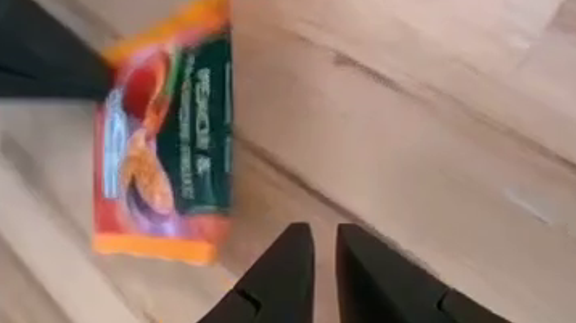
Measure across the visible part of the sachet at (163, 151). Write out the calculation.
Actual span ≈ 6.8 cm
Edge pixels: (163, 21), (163, 257)
Span in the image = 257 - 21 = 236 px
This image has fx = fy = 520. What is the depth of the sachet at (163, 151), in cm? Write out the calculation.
Distance = focal length * actual span / span in the image = 520 * 6.8 / 236 = 15.0 cm
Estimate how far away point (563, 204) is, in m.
0.10
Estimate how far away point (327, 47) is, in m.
0.12
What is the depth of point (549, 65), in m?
0.09
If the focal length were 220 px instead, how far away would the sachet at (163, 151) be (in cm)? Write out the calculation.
Distance = focal length * actual span / span in the image = 220 * 6.8 / 236 = 6.3 cm
